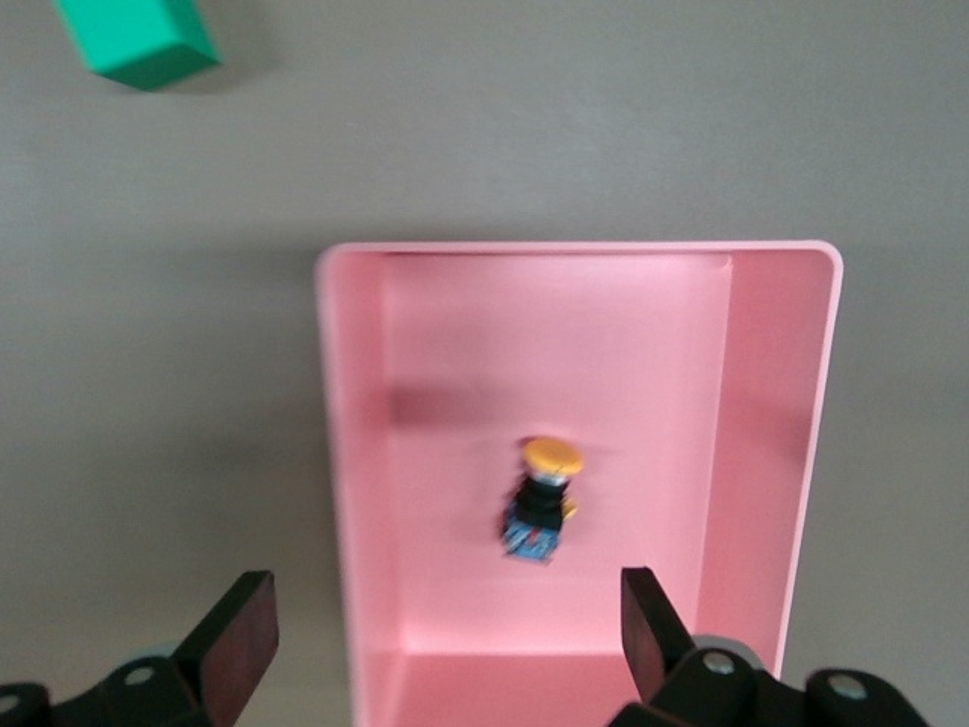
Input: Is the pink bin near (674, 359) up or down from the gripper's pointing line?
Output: Move up.
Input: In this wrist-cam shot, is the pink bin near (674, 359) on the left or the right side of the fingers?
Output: Hmm, right.
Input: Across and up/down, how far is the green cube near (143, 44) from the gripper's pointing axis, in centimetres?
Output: Move 16.2 cm left and 20.5 cm up.
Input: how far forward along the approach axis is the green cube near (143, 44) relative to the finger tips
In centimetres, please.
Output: Still 15.5 cm.
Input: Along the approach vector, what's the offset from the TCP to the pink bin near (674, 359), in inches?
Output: The pink bin near (674, 359): 8.8 in.
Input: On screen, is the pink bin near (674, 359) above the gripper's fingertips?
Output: Yes.
